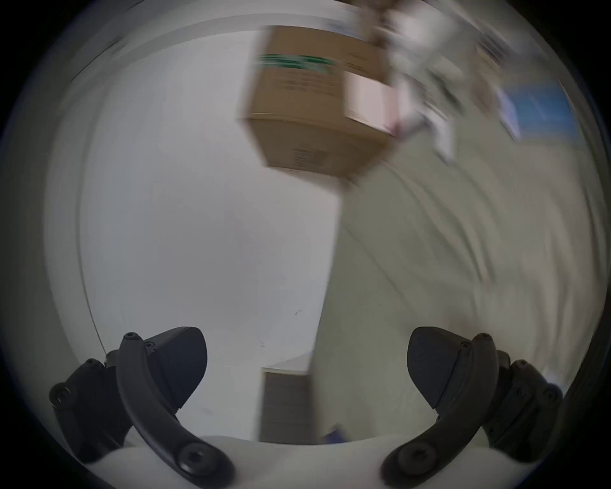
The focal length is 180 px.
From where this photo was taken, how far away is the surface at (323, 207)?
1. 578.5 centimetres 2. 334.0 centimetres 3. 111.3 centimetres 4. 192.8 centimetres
3.

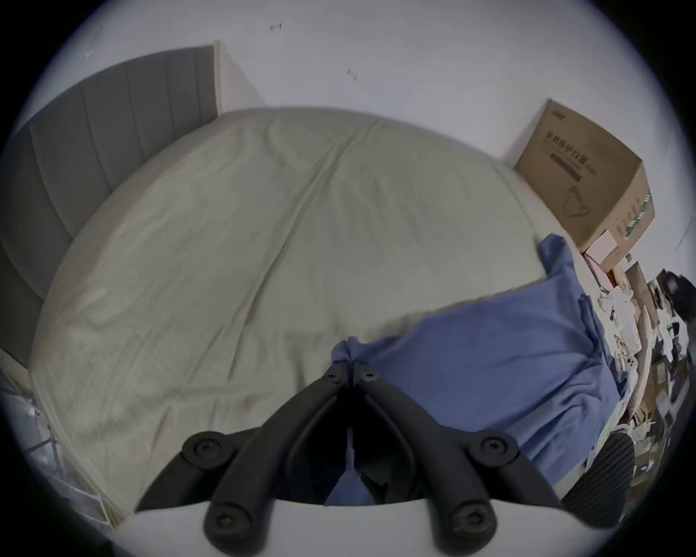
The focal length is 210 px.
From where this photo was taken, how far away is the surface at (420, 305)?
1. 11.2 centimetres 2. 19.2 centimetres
2.

